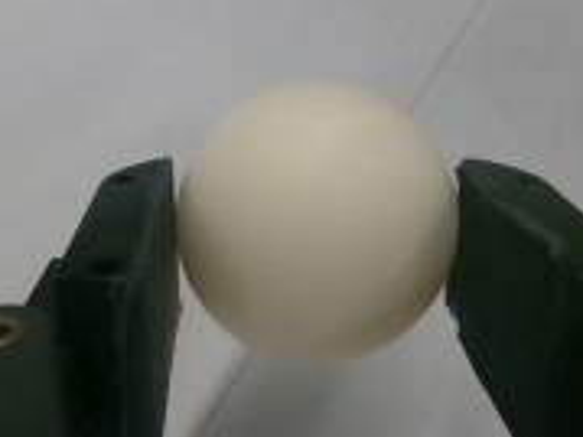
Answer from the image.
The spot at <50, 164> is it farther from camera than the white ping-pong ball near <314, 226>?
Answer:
Yes.
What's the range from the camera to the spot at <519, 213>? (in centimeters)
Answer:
7.9
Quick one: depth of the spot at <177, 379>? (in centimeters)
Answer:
14.1
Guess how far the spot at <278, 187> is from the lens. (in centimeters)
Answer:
7.8
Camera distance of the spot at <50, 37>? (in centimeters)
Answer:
19.0
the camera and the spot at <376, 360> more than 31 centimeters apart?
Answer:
No.
